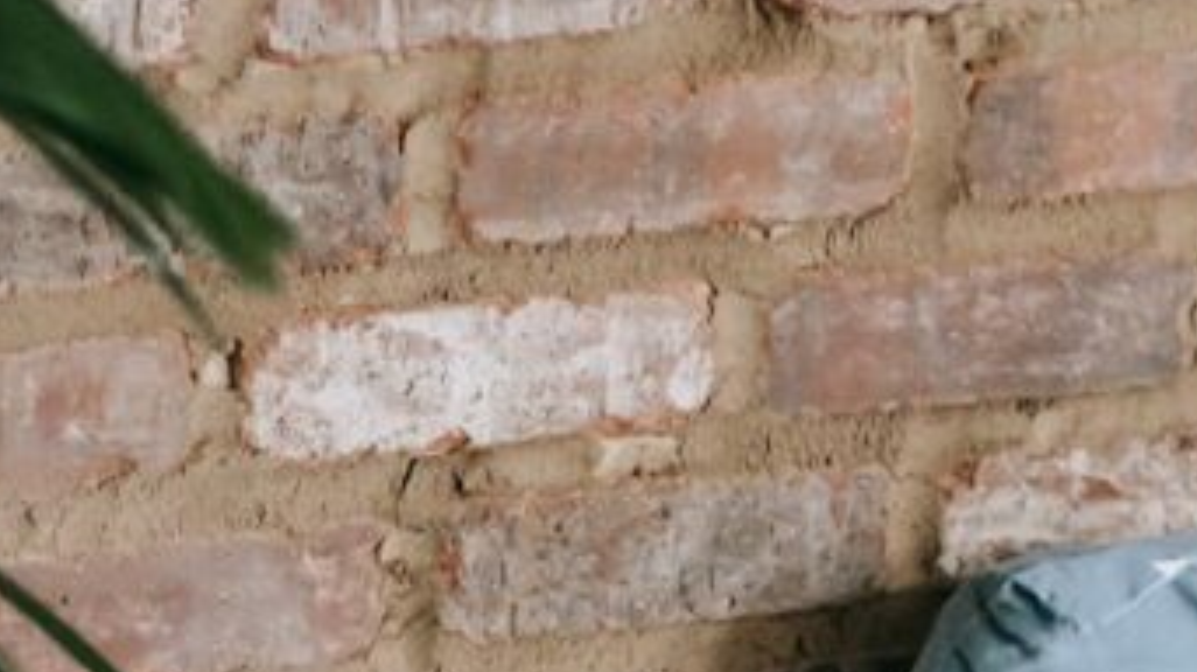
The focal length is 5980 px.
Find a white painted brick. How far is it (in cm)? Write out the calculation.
Location: (484, 376)
Endpoints: (250, 400), (712, 351)
Size in the image = √((712 - 250)² + (400 - 351)²) = 465 px
Actual size ≈ 19.4 cm
Distance = focal length · actual size / size in the image = 5980 · 19.4 / 465 = 249.5 cm
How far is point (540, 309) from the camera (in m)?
2.50
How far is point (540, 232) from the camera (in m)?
2.49
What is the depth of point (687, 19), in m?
2.49
